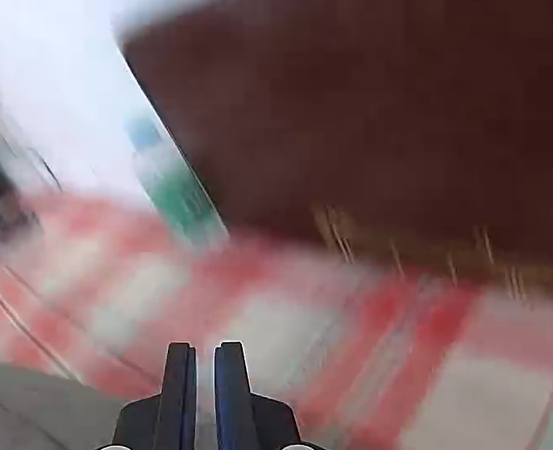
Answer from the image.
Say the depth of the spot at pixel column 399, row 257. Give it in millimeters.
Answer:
404
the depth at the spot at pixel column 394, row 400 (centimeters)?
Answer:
30.7
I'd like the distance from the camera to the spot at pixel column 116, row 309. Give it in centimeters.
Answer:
55.6
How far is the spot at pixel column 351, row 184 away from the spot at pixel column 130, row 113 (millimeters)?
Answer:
310
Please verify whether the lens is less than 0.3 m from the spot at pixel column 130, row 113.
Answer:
No
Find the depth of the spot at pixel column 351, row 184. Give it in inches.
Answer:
15.5
